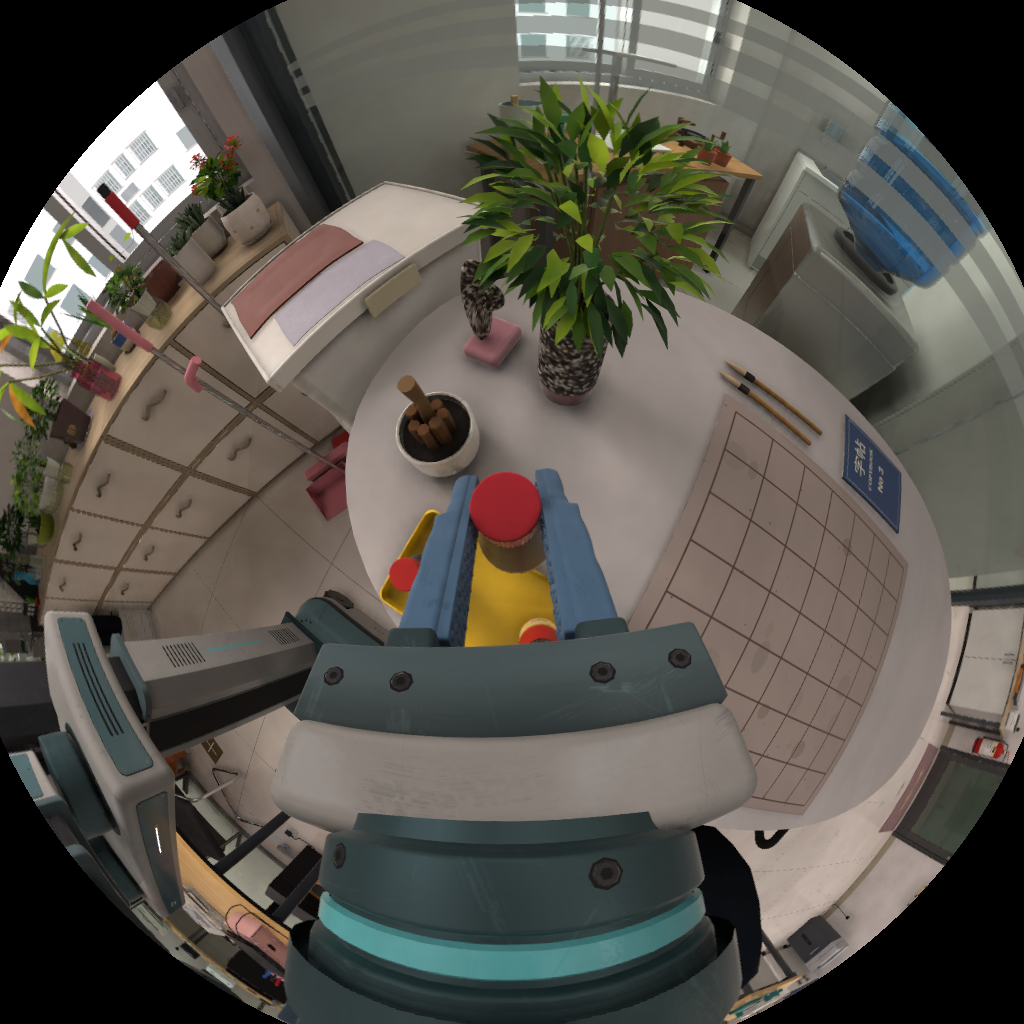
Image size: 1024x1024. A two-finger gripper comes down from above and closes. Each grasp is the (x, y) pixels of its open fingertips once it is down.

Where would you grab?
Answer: [[400, 406], [431, 387]]

